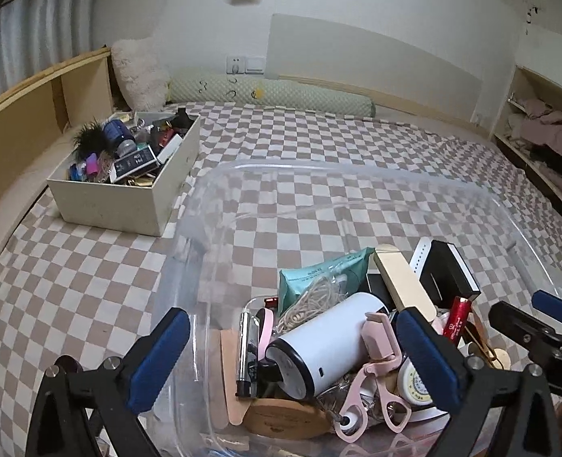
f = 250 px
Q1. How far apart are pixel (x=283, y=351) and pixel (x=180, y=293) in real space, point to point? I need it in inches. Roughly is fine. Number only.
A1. 4

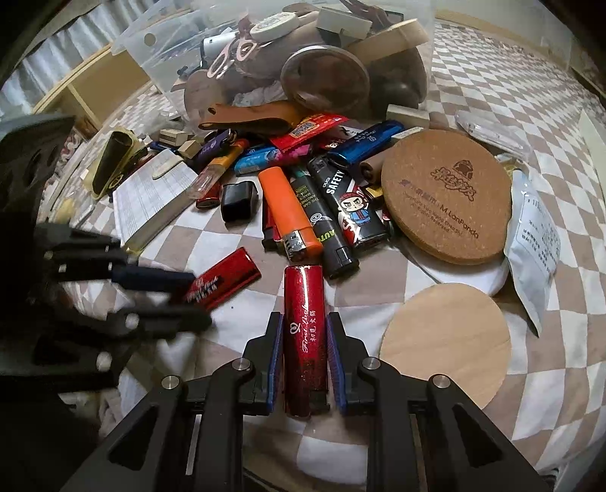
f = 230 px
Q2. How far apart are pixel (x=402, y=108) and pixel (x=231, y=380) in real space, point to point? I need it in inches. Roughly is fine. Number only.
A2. 9

